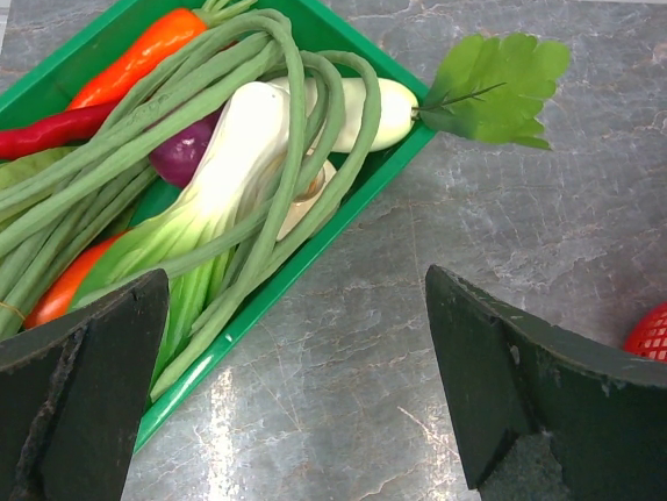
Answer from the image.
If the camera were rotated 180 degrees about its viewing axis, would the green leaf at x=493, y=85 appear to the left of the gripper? Yes
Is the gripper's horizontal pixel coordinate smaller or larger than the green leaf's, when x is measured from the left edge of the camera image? Smaller
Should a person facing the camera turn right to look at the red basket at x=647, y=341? No
